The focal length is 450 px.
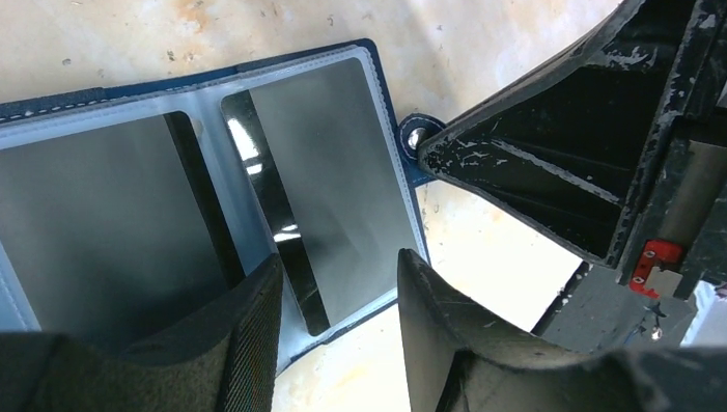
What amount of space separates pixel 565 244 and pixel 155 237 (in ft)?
0.416

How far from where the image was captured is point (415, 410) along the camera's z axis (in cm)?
10.6

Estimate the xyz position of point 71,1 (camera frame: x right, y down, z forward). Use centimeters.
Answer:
(-8.2, -5.7, 12.0)

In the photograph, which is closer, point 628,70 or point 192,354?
point 192,354

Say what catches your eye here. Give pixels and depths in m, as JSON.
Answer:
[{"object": "counter", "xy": [52, 17], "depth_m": 0.118}, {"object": "card holder", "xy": [211, 125], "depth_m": 0.134}]

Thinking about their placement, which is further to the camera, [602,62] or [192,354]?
[602,62]

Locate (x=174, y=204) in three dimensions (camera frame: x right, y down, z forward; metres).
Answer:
(-0.055, 0.000, 0.128)

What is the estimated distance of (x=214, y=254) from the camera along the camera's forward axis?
136 millimetres

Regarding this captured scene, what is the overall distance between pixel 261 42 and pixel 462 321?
114 mm

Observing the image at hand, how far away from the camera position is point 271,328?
114mm

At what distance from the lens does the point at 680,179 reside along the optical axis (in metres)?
0.108

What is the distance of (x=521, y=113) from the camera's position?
0.145 meters

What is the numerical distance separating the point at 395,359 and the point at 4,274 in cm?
14.1

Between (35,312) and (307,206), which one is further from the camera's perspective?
(307,206)

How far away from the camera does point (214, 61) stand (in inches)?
5.62

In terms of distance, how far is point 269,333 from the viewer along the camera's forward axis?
10.9 cm

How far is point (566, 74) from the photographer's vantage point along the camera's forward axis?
0.405 feet
